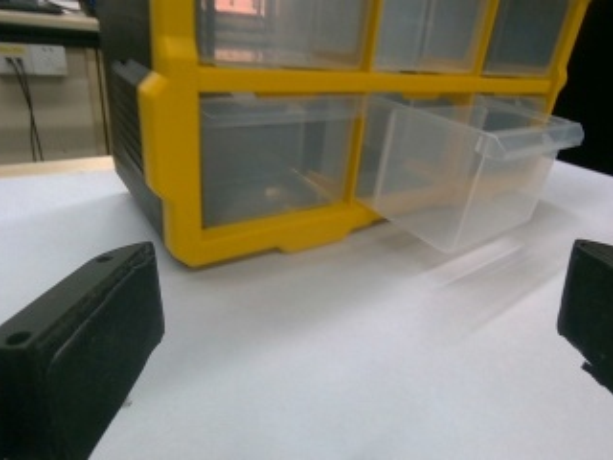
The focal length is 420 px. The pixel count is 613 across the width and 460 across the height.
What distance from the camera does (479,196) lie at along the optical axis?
24.9 cm

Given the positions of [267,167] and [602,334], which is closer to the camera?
[602,334]

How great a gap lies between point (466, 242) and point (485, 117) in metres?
0.12

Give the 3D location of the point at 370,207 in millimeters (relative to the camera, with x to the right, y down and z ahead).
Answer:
(48, -17, 312)

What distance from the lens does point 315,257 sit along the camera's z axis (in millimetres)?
277

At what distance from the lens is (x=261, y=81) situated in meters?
0.23

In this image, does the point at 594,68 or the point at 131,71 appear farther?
the point at 594,68

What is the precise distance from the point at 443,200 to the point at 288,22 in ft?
0.46

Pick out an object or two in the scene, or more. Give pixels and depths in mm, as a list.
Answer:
- organiser (278, 144): 264 mm

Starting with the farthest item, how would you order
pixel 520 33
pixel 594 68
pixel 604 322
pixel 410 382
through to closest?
pixel 594 68 > pixel 520 33 > pixel 410 382 > pixel 604 322

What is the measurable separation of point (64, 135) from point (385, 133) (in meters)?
1.39

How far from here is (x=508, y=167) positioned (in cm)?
25.5

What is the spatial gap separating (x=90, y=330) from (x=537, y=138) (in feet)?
0.83

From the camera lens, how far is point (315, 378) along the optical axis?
0.619 feet

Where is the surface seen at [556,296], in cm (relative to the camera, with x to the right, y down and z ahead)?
(16.0, 4.2, 25.9)

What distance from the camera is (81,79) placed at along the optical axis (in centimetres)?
132.8

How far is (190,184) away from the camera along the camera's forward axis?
23.1cm

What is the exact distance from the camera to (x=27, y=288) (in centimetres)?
22.6
